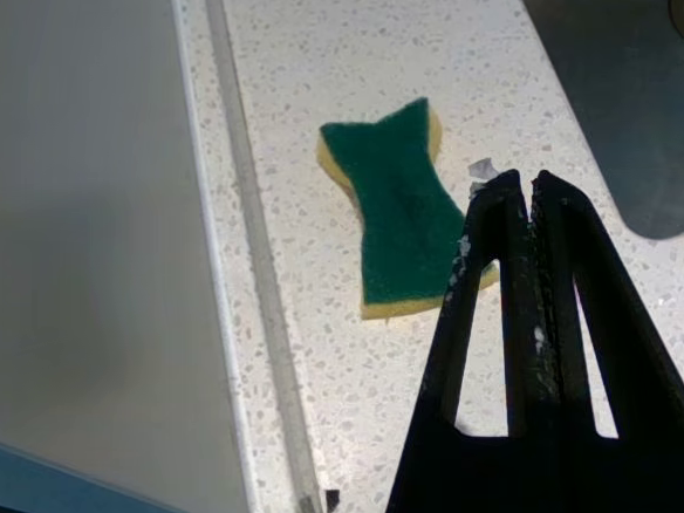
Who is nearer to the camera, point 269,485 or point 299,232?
Point 269,485
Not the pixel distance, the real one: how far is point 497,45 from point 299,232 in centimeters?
Roughly 15.6 centimetres
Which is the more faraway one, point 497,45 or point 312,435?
Point 497,45
